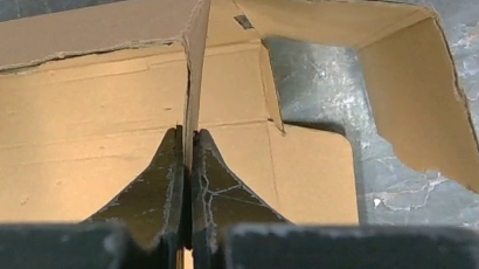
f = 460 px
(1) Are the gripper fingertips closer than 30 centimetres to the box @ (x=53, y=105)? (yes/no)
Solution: Yes.
